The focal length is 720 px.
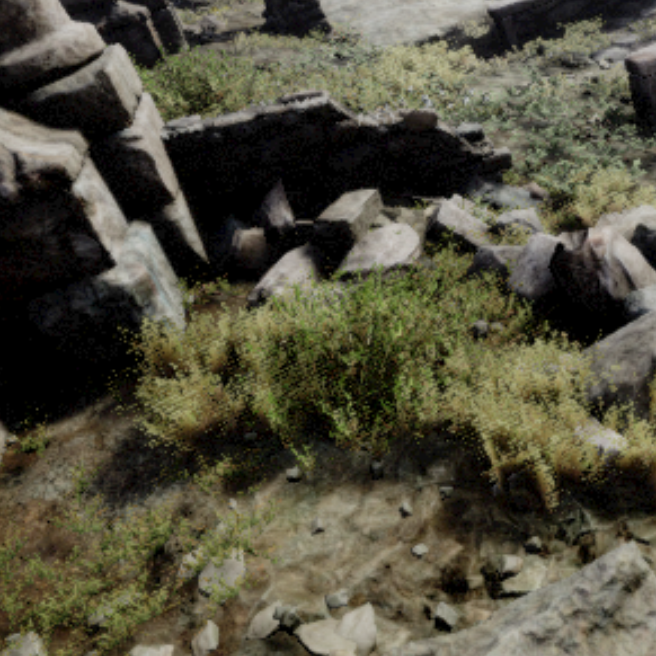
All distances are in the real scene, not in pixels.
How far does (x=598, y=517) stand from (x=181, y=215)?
278 centimetres

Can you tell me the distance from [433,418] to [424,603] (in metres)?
0.76

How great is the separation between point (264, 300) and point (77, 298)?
2.75ft

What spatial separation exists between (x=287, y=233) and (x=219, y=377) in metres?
1.34

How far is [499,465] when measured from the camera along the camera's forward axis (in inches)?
104

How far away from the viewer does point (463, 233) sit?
4.22m

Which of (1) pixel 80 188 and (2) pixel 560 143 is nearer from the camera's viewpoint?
(1) pixel 80 188

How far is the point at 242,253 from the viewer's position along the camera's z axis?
4.37m

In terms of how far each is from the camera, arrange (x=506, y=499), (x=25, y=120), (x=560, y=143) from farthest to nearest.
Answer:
(x=560, y=143)
(x=25, y=120)
(x=506, y=499)

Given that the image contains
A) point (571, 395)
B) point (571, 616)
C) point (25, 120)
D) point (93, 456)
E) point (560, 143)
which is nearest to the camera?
point (571, 616)

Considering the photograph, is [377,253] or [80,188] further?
[377,253]

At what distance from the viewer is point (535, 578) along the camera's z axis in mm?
2415

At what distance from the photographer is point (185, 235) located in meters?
4.29

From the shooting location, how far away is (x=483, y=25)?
8666 mm

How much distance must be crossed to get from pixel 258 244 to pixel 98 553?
2030mm

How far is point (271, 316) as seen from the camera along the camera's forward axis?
3.68 meters

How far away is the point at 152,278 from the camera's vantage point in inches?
149

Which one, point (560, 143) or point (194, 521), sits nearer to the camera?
point (194, 521)

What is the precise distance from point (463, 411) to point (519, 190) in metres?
2.34

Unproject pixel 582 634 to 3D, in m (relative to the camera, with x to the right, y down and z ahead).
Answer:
(0.62, 0.73, 1.73)

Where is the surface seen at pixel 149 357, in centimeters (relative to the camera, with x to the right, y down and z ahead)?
(-78, 11, 354)

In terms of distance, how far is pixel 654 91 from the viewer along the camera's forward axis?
580 cm

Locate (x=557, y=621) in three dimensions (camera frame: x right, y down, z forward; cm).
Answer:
(56, 70, 174)
